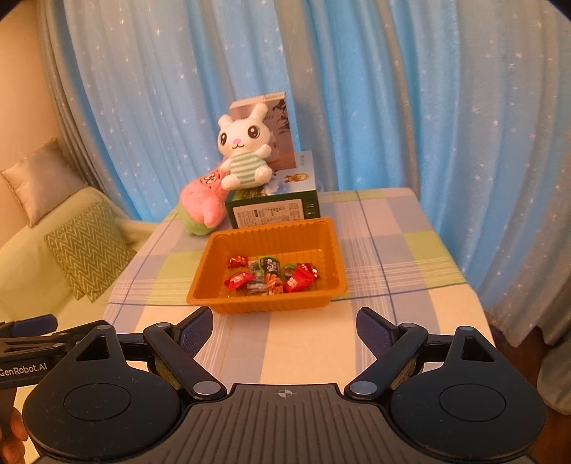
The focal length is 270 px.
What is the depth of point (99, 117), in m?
1.01
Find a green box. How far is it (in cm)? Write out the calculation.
Position in the image: (288, 197)
Edges: (227, 195), (315, 184)
Size in the image = sqrt((315 - 227)^2 + (195 - 184)^2) = 89 px
Physical size ≈ 19.9 cm
Distance = focal length * physical size / size in the image = 270 * 19.9 / 89 = 60.4 cm
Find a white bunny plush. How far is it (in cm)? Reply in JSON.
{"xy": [242, 139], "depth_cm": 53.5}
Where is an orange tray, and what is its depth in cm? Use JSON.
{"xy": [310, 240], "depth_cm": 58.4}
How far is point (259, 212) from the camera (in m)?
0.58
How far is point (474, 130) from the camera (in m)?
0.57
